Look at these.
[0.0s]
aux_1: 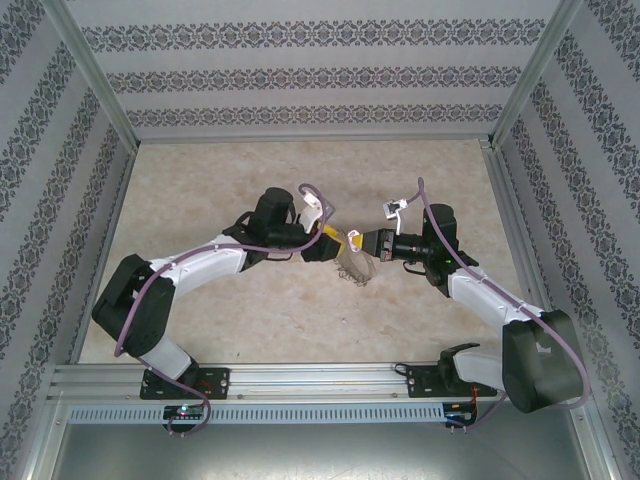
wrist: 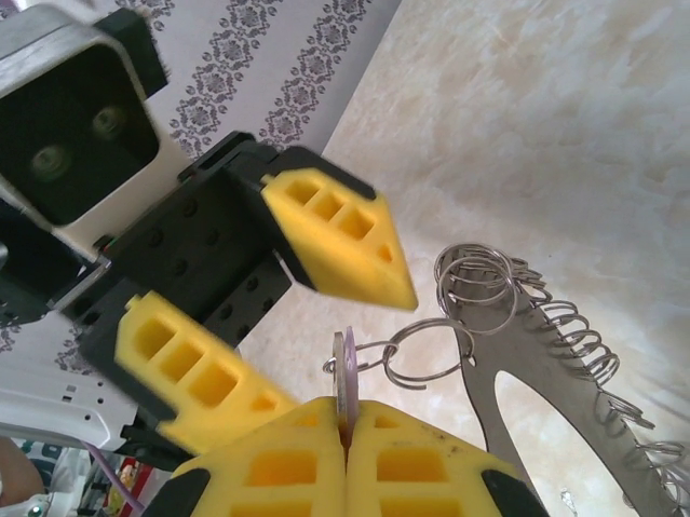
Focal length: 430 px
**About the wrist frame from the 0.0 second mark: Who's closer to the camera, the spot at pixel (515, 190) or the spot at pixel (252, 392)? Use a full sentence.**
Of the two, the spot at pixel (515, 190) and the spot at pixel (252, 392), the one nearest the camera is the spot at pixel (252, 392).

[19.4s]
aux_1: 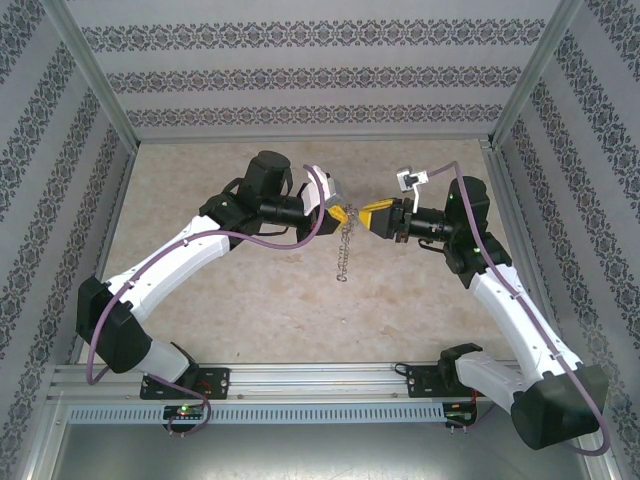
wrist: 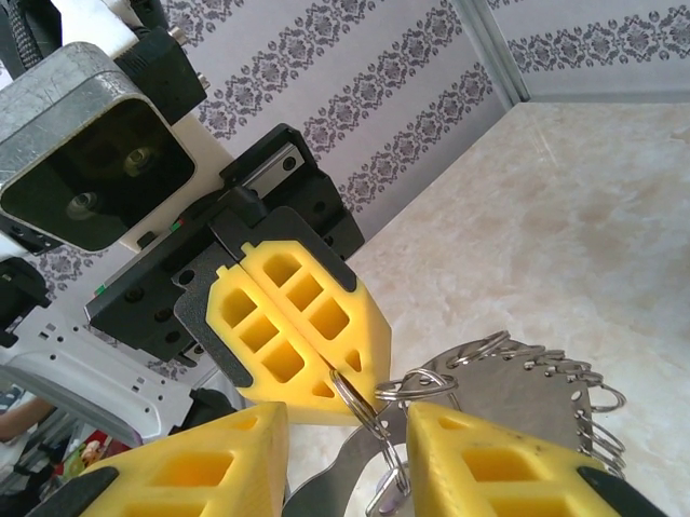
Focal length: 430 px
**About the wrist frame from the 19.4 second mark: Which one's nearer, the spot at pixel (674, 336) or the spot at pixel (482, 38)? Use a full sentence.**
Of the spot at pixel (674, 336) and the spot at pixel (482, 38), the shallower in depth is the spot at pixel (674, 336).

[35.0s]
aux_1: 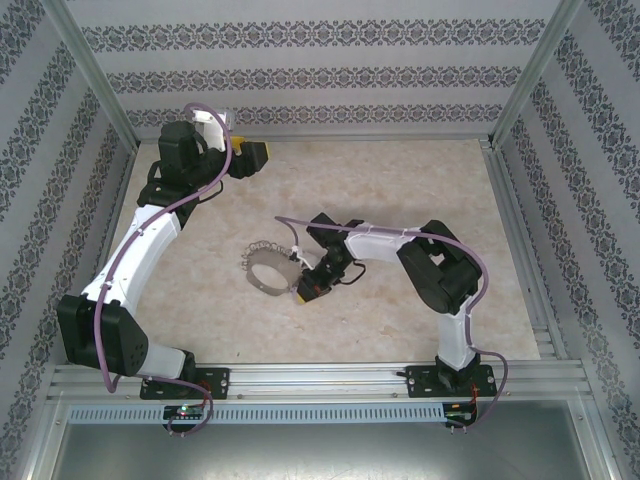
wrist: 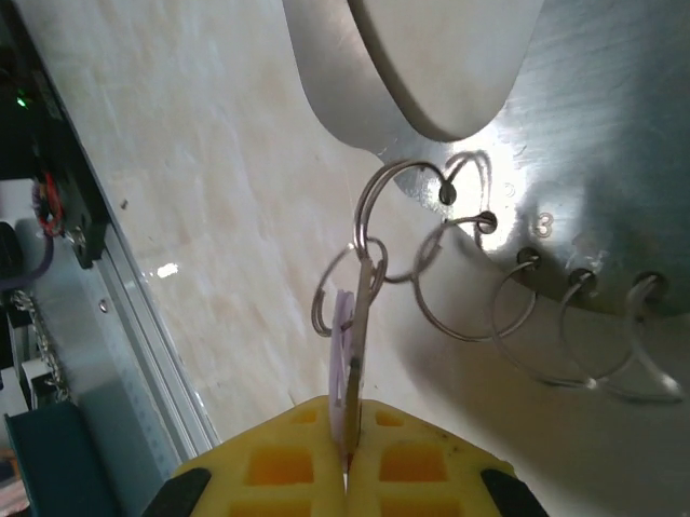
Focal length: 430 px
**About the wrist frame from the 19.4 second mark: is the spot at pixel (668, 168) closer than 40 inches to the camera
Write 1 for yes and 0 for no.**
1

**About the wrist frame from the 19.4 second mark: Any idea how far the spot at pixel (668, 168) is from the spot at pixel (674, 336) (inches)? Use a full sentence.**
distance from the spot at pixel (668, 168) to the spot at pixel (674, 336) is roughly 9.1 inches

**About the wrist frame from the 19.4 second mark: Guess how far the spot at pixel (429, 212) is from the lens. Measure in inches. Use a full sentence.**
By my estimate, the spot at pixel (429, 212) is 29.8 inches from the camera.

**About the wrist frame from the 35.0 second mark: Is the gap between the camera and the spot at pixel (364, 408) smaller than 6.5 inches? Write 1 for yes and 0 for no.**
1

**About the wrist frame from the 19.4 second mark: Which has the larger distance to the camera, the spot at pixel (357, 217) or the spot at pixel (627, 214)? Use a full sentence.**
Between the spot at pixel (357, 217) and the spot at pixel (627, 214), the object deeper in the scene is the spot at pixel (357, 217).

